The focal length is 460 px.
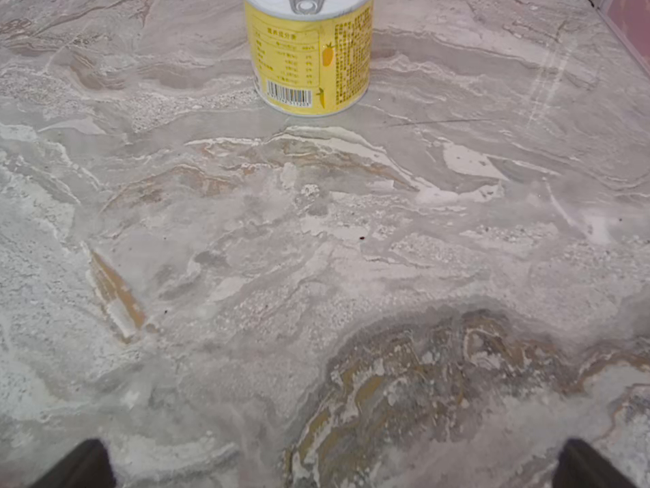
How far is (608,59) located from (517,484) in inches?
10.46

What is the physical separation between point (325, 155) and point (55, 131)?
156 mm

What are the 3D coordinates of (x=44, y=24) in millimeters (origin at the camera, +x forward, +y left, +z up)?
(321, 202, 147)

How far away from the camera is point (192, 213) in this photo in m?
0.231

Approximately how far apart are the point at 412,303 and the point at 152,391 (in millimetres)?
112

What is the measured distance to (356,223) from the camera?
0.228m

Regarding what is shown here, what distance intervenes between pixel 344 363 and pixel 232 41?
22.5cm

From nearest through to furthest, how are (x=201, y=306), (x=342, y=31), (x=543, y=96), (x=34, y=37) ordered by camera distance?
1. (x=201, y=306)
2. (x=342, y=31)
3. (x=543, y=96)
4. (x=34, y=37)

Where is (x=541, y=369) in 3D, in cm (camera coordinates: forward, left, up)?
(18.9, -8.7, -4.6)

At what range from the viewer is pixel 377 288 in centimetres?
20.9

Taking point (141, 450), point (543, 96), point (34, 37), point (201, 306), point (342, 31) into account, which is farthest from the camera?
point (34, 37)

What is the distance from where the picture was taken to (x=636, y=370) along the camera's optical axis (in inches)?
7.45

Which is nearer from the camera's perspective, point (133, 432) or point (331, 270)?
point (133, 432)

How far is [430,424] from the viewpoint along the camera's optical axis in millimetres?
178

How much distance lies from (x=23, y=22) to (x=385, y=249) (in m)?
0.307

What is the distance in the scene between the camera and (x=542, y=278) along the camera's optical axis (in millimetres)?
212

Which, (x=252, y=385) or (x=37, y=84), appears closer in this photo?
(x=252, y=385)

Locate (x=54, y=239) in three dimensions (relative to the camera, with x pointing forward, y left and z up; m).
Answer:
(0.222, 0.129, 0.003)

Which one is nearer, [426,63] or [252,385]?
[252,385]

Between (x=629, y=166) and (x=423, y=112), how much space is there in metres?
0.115

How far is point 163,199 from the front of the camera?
23.5 cm

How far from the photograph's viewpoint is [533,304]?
204 mm

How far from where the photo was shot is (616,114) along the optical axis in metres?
0.270
